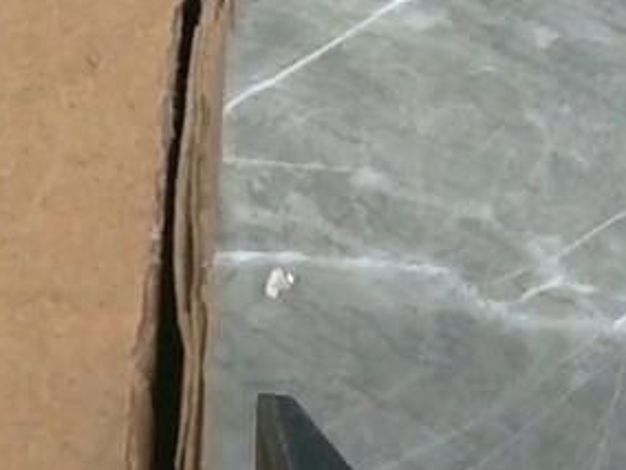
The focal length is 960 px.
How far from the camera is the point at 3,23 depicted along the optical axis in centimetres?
7.2

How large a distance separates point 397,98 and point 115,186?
23.6 centimetres

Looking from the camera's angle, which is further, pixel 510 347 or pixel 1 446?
pixel 510 347

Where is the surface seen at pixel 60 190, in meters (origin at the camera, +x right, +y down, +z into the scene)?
(-0.018, -0.003, 0.067)

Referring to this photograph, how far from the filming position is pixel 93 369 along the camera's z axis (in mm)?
61

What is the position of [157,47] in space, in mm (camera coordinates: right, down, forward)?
(-12, -14, 72)

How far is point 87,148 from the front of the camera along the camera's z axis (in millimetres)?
68

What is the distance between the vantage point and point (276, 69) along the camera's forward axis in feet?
0.963

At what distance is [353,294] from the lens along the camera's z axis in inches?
10.50

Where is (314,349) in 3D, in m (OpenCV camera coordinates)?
(0.000, 0.031, 0.258)

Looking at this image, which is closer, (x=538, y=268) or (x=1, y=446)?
(x=1, y=446)

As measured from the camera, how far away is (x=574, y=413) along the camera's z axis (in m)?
0.263

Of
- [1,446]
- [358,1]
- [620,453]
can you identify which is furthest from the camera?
[358,1]

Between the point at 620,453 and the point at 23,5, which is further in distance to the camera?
the point at 620,453

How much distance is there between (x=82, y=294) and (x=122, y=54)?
0.76 inches

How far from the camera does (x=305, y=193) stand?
27.8 centimetres

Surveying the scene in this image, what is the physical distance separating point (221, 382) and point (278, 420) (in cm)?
12.6

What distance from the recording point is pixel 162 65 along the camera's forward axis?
0.234 feet

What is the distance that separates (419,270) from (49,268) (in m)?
0.215

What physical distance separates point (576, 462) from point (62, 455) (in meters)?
0.220

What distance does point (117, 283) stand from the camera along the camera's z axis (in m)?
0.064

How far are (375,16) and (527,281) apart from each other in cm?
9.6

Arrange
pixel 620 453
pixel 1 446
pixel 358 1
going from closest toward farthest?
pixel 1 446 → pixel 620 453 → pixel 358 1
